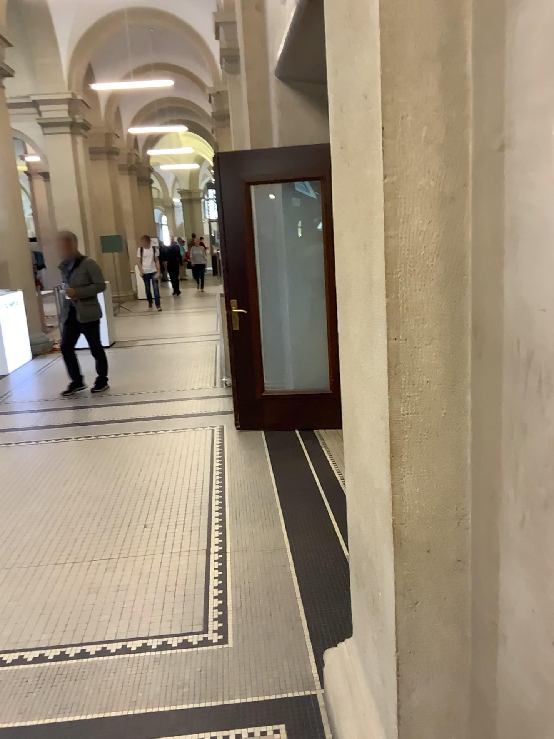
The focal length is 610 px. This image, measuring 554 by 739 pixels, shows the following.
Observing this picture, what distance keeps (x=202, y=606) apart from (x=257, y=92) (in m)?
3.91

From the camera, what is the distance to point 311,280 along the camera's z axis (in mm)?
4852

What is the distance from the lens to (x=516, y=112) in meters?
0.97

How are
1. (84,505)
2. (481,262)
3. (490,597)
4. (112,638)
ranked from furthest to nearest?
(84,505), (112,638), (490,597), (481,262)

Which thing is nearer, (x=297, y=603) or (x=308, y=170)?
(x=297, y=603)

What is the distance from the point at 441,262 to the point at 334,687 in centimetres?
142

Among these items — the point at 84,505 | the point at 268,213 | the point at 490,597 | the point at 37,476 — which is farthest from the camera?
the point at 268,213

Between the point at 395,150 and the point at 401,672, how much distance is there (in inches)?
44.9

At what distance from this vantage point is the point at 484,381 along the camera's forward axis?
1.19m

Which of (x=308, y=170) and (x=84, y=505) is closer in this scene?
(x=84, y=505)

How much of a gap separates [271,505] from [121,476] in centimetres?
119

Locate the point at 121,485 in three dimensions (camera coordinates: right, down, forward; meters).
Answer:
(-1.03, 0.77, 4.03)

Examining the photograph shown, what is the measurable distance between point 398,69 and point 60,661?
2.33 meters

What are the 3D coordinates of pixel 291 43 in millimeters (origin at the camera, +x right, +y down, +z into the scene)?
(81, -1970, 3740)

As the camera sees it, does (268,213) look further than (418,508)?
Yes

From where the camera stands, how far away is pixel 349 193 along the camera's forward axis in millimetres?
1479

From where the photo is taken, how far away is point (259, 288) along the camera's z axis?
4938 mm

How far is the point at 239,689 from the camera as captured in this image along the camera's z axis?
216 centimetres

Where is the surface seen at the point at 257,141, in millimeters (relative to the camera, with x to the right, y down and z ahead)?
(-168, -1780, 4848)

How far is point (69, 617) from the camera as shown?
8.61ft

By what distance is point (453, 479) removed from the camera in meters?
1.33

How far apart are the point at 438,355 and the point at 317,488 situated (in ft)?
8.57

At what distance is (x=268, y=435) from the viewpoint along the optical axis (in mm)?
4844
